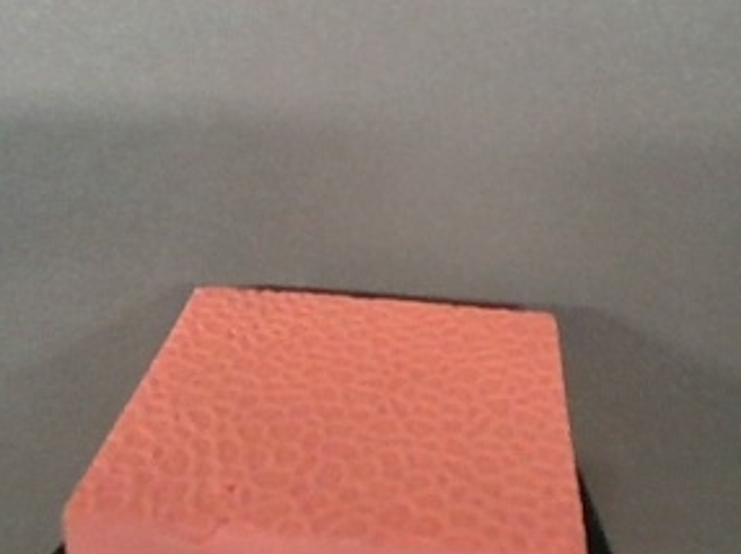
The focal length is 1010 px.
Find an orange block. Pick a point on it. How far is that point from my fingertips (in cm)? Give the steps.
Where the fingertips would meet: at (351, 543), depth: about 16.4 cm
Orange block: at (322, 526), depth: about 11.4 cm
Forward = object depth - fingertip depth = 11.4 - 16.4 = -5.0 cm
Right of the fingertips: about 0.0 cm
Down from the fingertips: about -2.1 cm
Distance = sqrt(forward^2 + right^2 + down^2) = sqrt((-5.0)^2 + 0.0^2 + (-2.1)^2) = 5.4 cm
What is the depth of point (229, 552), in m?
0.11
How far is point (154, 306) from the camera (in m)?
0.18
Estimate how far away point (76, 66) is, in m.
0.17
